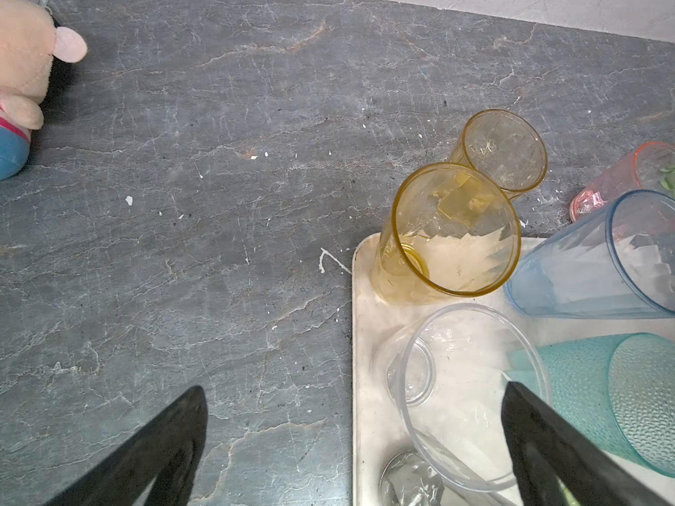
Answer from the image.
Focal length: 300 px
Q1. Could you estimate how far the surface at [122, 189] is from the camera? Tell me briefly.
A1. The distance from the camera to the surface at [122, 189] is 12.6 in.

Q2. Could you estimate how far the surface at [342, 61] is from the camera? Tell me briefly.
A2. The distance from the camera to the surface at [342, 61] is 15.2 in.

Q3. Could you estimate how far the surface at [426, 148] is from the camera? Tell me briefly.
A3. The distance from the camera to the surface at [426, 148] is 14.2 in.

Q4. Could you estimate how far the surface at [622, 381] is from the camera? Tell me briefly.
A4. The distance from the camera to the surface at [622, 381] is 7.3 in.

Q5. Could you estimate how far the surface at [70, 263] is from the camera? Tell me briefly.
A5. The distance from the camera to the surface at [70, 263] is 11.7 in.

Q6. Could you estimate how far the surface at [456, 23] is from the camera? Tell me briefly.
A6. The distance from the camera to the surface at [456, 23] is 16.7 in.

Q7. From this vantage point, how far off is the surface at [603, 346]? Tell me briefly.
A7. Looking through the camera, the surface at [603, 346] is about 7.9 in away.

